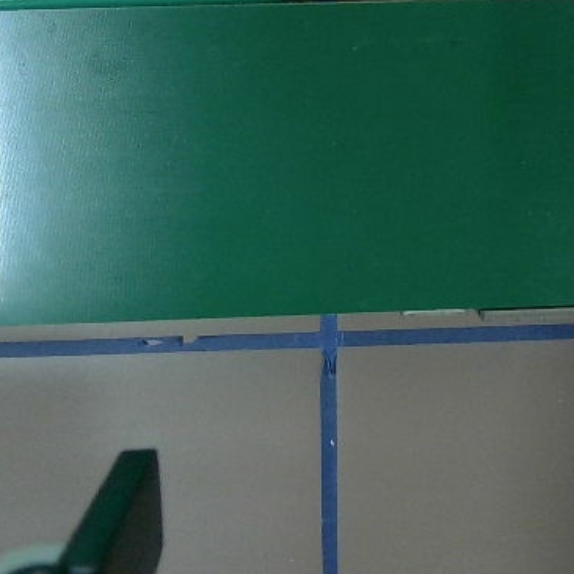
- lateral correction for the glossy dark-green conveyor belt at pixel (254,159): Left.
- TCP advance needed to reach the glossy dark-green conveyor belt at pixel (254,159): 19 centimetres.
